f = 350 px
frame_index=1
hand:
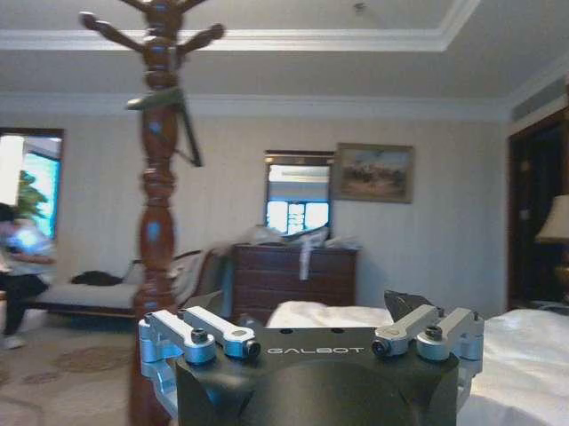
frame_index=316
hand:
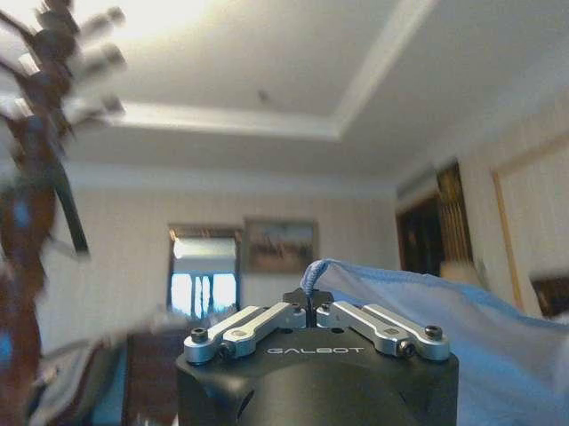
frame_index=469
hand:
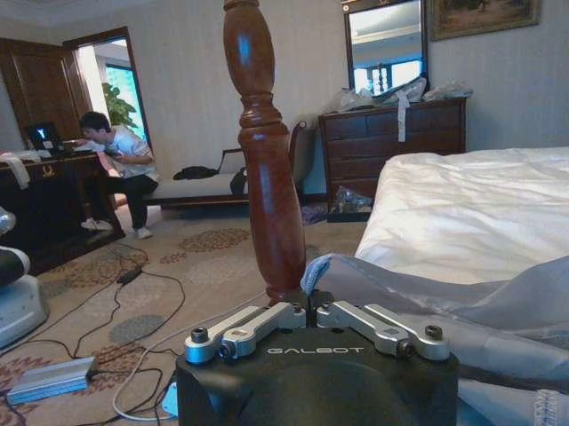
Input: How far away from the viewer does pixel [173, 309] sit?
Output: About 5.8 ft
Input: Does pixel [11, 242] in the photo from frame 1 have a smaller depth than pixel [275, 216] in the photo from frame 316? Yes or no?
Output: Yes
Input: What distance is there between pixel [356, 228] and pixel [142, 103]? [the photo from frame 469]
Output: About 9.7 ft
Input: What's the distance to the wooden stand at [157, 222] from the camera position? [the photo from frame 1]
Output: About 2.4 ft
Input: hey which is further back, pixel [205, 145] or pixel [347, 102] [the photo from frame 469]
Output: Pixel [205, 145]
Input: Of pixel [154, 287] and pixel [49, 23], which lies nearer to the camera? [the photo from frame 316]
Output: Pixel [49, 23]
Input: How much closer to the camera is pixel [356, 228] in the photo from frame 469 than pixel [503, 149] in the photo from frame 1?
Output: 3.0 ft
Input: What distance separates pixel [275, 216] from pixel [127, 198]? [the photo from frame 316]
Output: About 5.0 ft
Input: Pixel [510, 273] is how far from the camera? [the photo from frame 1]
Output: About 11.3 ft
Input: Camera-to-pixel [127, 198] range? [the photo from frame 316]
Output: About 11.7 ft
